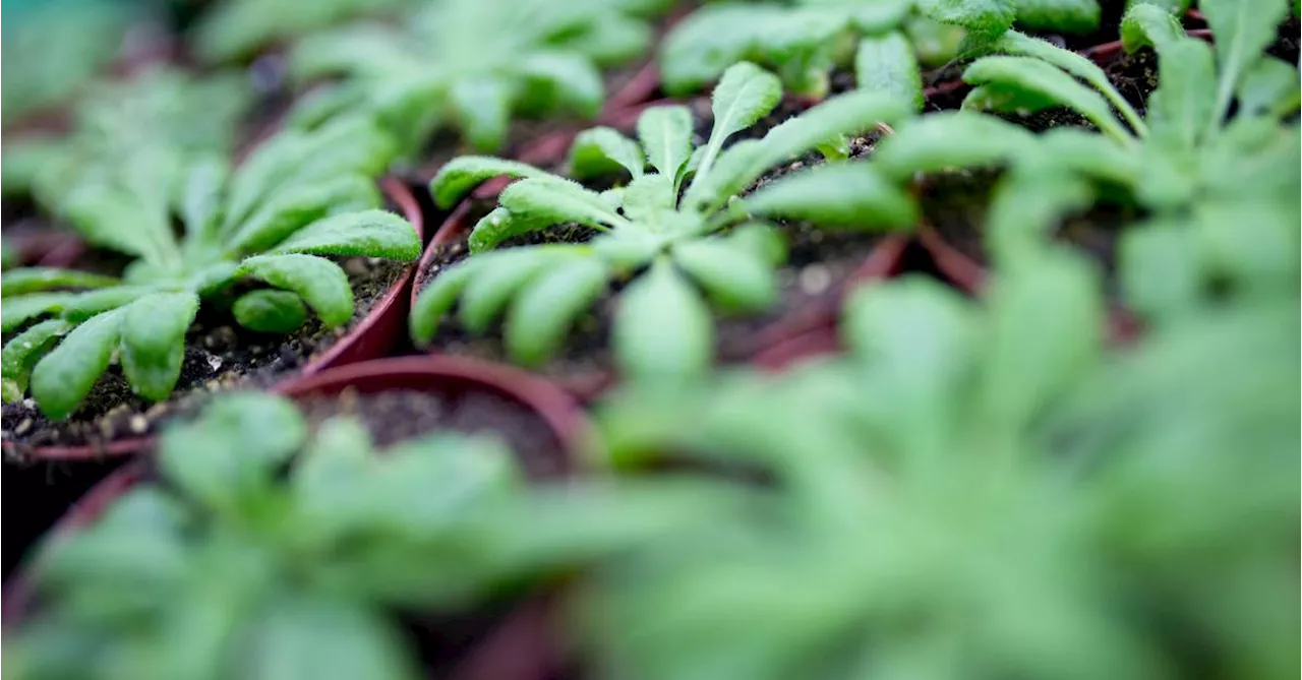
Report the longest visible dimension of the plant crown at pixel (658,227). [cm]
Answer:
7.9 centimeters.
The fuzzy leaf at pixel (837,199) — how wide is it in reality? [cm]
Answer:
0.9 centimeters.
Do you know how wide the green leaf at pixel (1040,335) is? [cm]
Answer:
1.3 centimeters.
Please compute the straight-line distance between the green leaf at pixel (1040,335) and the plant crown at pixel (658,227). [cm]
Answer:
7.0 centimeters.
Depth of the fuzzy leaf at pixel (837,199) from the viewer? [cm]
Answer:
18.7 centimeters.
Which one is less deep in the scene, the plant crown at pixel (658,227) or the green leaf at pixel (1040,335)?
Answer:
The green leaf.
